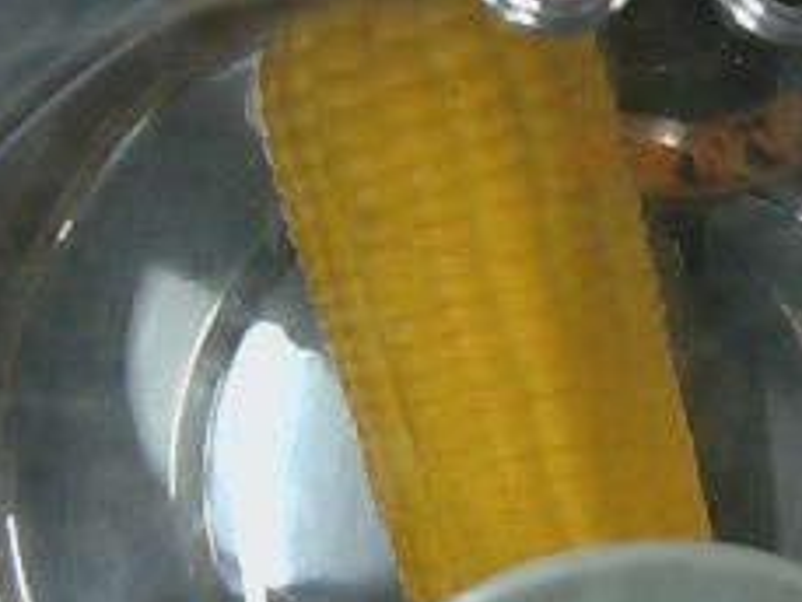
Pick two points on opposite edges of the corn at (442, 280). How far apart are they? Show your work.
Actual size ≈ 4.9 cm
Endpoints: (315, 315), (647, 226)
Size in the image = √((647 − 315)² + (315 − 226)²) = 344 px
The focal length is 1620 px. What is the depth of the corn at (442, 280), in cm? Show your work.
Distance from the camera = focal length × actual size ÷ size in the image = 1620 × 4.9 ÷ 344 = 23.1 cm
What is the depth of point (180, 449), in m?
0.266
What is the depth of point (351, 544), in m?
0.277
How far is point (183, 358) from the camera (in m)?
0.263
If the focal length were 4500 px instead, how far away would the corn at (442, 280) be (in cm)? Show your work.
Distance from the camera = focal length × actual size ÷ size in the image = 4500 × 4.9 ÷ 344 = 64.1 cm
